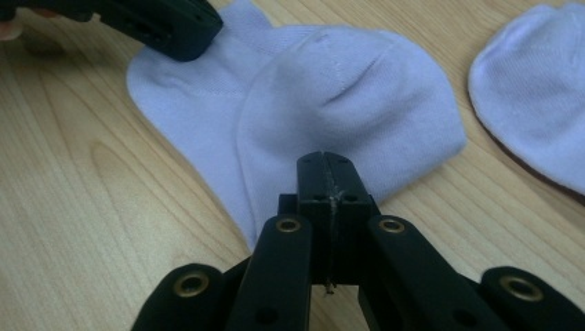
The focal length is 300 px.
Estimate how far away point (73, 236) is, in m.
0.11
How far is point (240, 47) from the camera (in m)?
0.13
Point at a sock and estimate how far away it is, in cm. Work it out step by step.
Location: (349, 95)
Edges: (237, 143), (449, 89)
Size in the image = √((449 − 237)² + (143 − 89)²) = 219 px
True size ≈ 7.6 cm
Depth = focal length × true size / size in the image = 300 × 7.6 / 219 = 10.4 cm
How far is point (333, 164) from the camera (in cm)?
9.2
